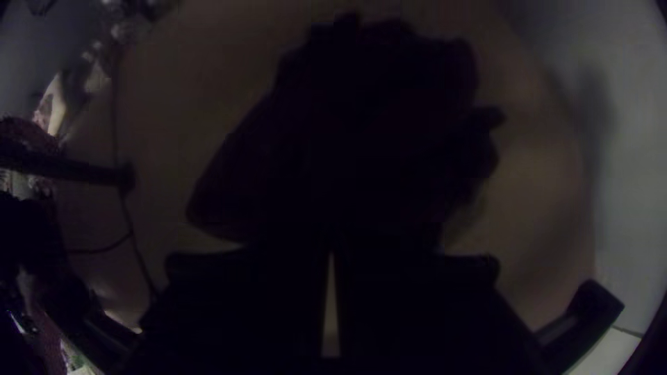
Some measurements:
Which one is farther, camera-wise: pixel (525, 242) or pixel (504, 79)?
Pixel (504, 79).
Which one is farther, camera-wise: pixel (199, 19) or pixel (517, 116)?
Pixel (199, 19).
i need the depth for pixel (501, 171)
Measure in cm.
27.0 cm.
